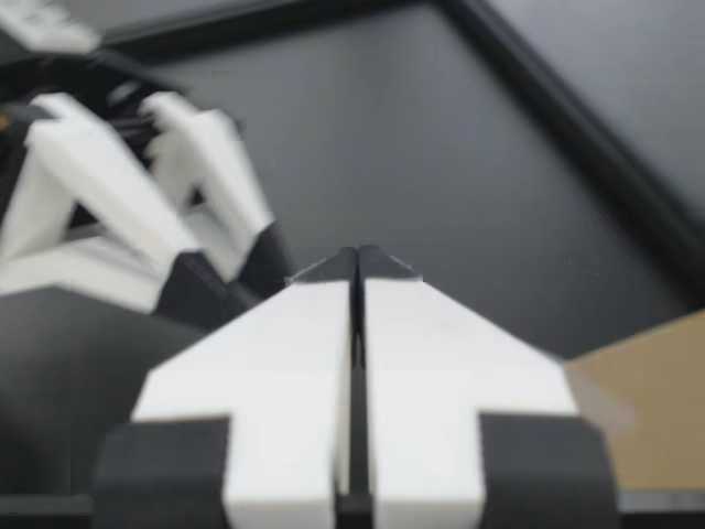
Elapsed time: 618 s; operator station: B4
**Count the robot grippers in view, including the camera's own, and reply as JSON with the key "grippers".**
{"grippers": 2}

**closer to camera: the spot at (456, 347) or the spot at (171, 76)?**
spot at (456, 347)

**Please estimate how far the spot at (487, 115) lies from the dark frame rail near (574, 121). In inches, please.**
2.4

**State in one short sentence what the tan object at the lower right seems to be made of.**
It seems to be made of cardboard.

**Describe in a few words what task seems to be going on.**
Unclear; nothing is visibly being held

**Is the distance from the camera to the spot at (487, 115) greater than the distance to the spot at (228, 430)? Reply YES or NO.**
YES

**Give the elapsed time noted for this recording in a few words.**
618 s

